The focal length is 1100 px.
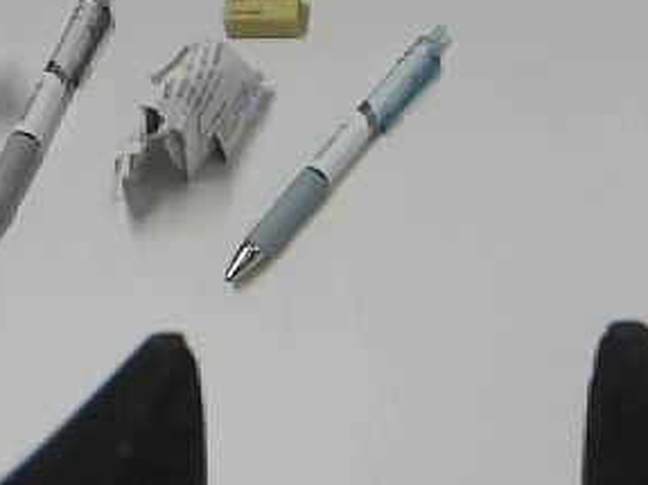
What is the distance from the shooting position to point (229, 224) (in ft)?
1.368

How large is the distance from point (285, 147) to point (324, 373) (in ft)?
0.332

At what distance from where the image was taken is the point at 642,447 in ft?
0.321

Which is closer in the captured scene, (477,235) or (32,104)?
(477,235)

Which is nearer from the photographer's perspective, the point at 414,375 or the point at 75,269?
the point at 414,375

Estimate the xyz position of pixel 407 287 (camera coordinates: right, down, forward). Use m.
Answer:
(0.030, 0.016, 0.392)

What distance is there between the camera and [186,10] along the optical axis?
0.485 meters

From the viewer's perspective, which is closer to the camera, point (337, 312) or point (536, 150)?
point (337, 312)

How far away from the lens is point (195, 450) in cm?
11.8

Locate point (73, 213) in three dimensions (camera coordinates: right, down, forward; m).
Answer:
(-0.094, -0.011, 0.427)

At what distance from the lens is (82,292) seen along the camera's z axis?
0.407m

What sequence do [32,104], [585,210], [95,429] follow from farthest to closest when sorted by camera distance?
[32,104] > [585,210] > [95,429]

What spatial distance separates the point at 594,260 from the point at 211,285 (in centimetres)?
13.8

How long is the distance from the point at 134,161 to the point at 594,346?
0.596 ft

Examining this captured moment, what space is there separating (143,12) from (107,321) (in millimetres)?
156

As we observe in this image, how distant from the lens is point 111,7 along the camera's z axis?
49.0cm

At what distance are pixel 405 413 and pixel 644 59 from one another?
7.23 inches

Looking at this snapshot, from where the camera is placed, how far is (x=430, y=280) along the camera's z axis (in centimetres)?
39.3

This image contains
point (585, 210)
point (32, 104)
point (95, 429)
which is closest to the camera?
point (95, 429)

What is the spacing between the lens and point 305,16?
0.476m

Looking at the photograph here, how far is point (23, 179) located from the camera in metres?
0.436

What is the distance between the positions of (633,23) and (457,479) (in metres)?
0.214

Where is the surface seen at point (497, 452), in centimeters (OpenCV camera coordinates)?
(5.5, 6.7, 35.4)
